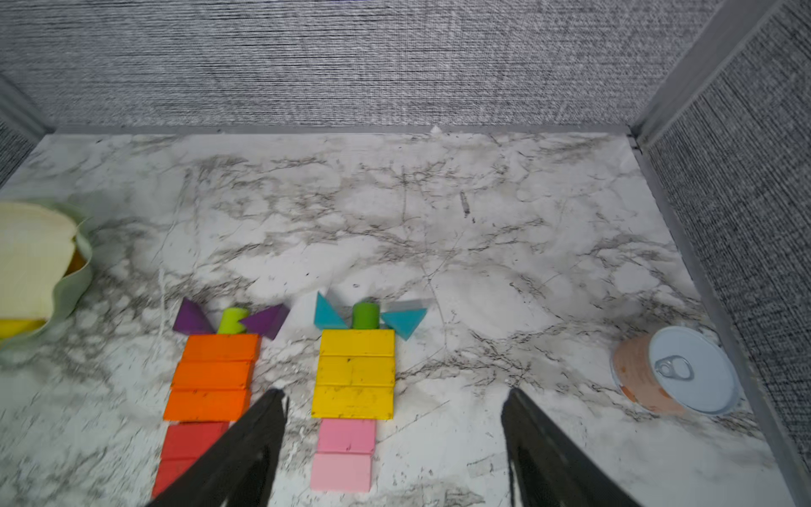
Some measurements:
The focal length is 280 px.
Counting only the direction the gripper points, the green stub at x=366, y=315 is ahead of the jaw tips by 22.2 cm.
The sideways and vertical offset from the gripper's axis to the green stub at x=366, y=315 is 4.1 cm left and 14.4 cm down.
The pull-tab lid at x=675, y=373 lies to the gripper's right.
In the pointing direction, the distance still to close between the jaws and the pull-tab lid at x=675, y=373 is 13.4 cm.
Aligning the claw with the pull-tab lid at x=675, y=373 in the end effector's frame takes 26.8 cm right and 13.6 cm down.
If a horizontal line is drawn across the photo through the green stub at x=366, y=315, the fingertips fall below it.
